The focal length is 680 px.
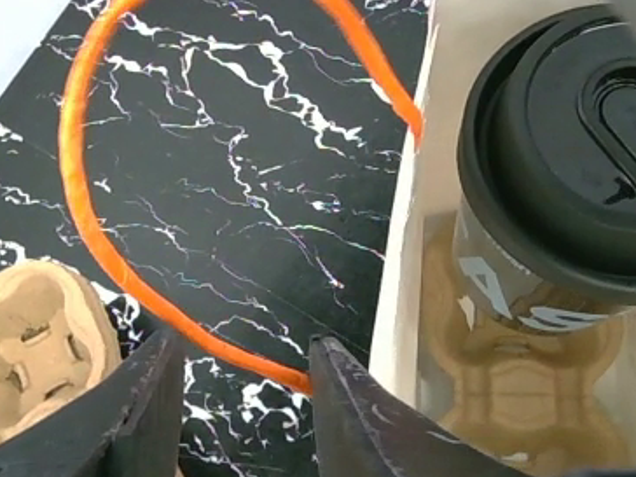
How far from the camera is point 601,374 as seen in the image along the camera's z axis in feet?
1.235

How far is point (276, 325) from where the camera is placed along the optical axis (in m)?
0.447

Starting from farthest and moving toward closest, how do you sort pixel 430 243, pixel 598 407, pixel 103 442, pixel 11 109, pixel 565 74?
pixel 11 109 → pixel 430 243 → pixel 598 407 → pixel 565 74 → pixel 103 442

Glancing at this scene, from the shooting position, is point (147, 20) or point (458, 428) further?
point (147, 20)

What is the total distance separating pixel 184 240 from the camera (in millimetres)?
476

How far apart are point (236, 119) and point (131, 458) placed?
43.3 centimetres

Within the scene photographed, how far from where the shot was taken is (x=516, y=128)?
0.594ft

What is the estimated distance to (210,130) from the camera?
0.502m

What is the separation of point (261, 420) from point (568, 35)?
31.0 centimetres

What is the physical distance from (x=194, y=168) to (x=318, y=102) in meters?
0.101

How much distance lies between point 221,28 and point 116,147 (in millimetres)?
123

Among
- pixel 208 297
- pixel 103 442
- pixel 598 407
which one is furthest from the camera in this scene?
pixel 208 297

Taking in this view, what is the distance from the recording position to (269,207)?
47.5cm

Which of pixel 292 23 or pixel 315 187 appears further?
pixel 292 23

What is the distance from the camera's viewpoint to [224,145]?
496 millimetres

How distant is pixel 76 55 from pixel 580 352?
16.91 inches

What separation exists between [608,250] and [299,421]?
0.286 metres

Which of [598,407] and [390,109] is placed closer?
[598,407]

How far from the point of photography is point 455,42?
9.31 inches

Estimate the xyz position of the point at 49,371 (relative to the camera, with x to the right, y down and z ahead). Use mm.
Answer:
(-175, 87, 429)

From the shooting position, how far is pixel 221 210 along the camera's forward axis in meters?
0.479

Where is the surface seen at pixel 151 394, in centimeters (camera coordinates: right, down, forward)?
(-2.6, 2.4, 10.3)

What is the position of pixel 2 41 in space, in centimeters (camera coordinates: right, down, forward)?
(-24.8, -15.6, 52.0)
